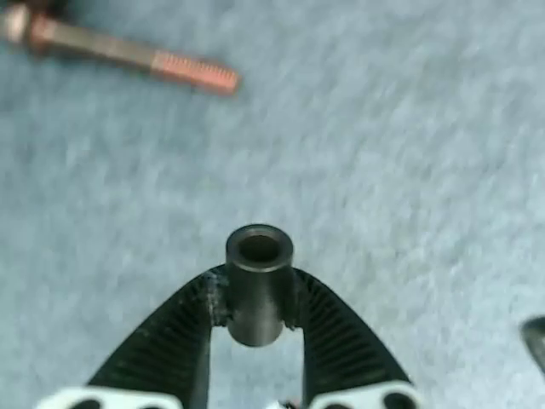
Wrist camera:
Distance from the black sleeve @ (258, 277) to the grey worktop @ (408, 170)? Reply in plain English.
Looks like 97mm.
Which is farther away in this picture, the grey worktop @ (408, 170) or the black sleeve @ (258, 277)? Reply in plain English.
The grey worktop is further.
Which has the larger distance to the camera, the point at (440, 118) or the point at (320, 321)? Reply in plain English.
The point at (440, 118) is further.
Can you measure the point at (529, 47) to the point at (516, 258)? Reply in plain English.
Close to 105mm.
